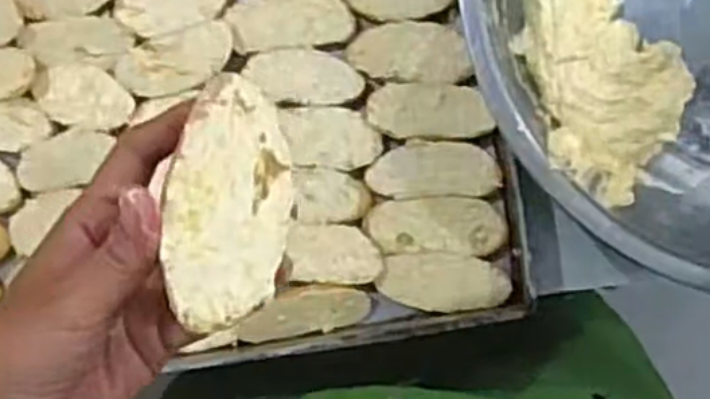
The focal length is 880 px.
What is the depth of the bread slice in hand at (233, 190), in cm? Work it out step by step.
Edges: (228, 73), (228, 331)
Real size ≈ 8.9 cm
Size in pixels = 331 - 73 = 258 px
Depth = focal length · real size / size in pixels = 880 · 8.9 / 258 = 30.4 cm
